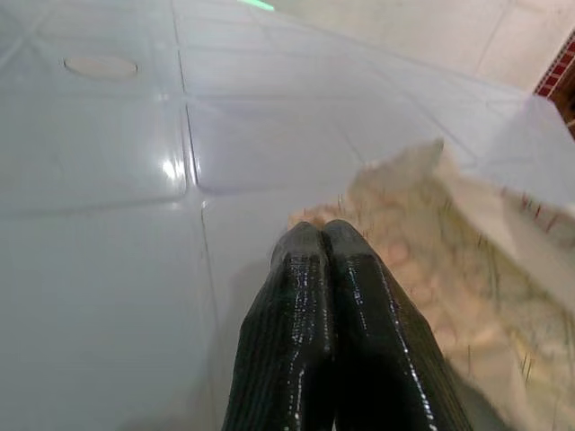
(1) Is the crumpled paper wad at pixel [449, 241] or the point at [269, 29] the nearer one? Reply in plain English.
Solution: Looking at the crumpled paper wad at pixel [449, 241] and the point at [269, 29], what sits nearer the lens is the crumpled paper wad at pixel [449, 241].
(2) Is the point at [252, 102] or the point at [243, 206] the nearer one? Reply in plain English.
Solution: Looking at the point at [252, 102] and the point at [243, 206], what sits nearer the lens is the point at [243, 206].
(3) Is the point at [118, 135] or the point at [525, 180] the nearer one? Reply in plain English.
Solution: Looking at the point at [118, 135] and the point at [525, 180], what sits nearer the lens is the point at [118, 135].
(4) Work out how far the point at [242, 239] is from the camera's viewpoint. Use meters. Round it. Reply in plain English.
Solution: The distance from the camera to the point at [242, 239] is 0.14 meters.
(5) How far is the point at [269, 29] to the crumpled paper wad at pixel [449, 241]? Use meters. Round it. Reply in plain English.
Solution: The crumpled paper wad at pixel [449, 241] lies at a distance from the point at [269, 29] of about 0.42 meters.
